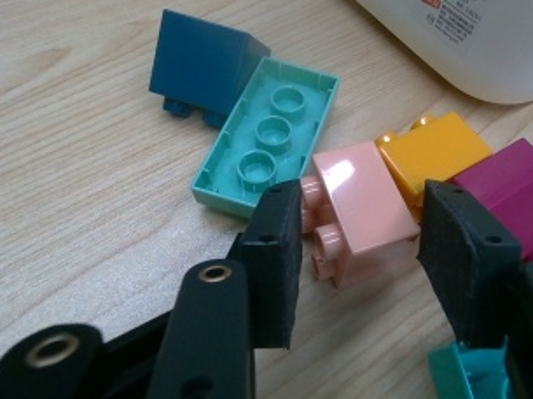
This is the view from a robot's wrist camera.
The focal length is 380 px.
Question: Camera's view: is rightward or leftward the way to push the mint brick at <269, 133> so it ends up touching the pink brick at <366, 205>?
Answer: rightward

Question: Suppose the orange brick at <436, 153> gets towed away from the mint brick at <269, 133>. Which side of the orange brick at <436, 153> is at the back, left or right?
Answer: left

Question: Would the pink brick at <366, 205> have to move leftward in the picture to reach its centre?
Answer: yes

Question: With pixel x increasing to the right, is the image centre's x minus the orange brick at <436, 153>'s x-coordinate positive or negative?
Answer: negative

